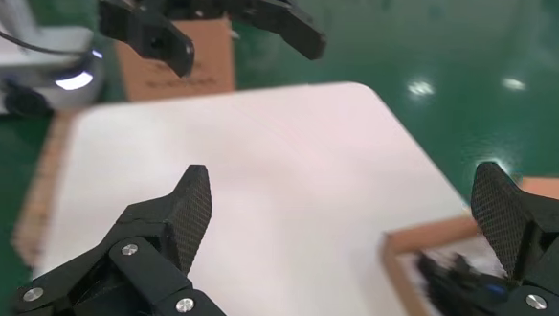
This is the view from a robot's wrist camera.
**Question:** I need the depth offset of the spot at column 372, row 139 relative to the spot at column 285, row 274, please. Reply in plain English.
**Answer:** The spot at column 372, row 139 is farther by 22.1 centimetres.

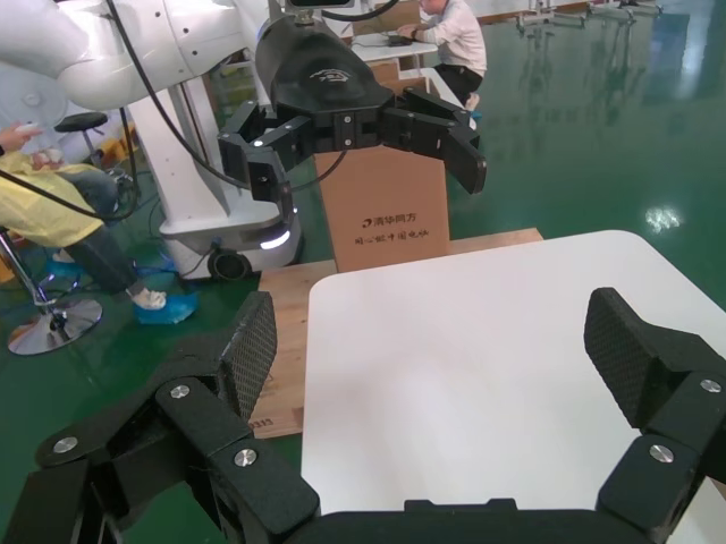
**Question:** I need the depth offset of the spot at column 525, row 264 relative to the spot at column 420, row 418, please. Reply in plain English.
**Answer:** The spot at column 525, row 264 is farther by 21.8 centimetres.

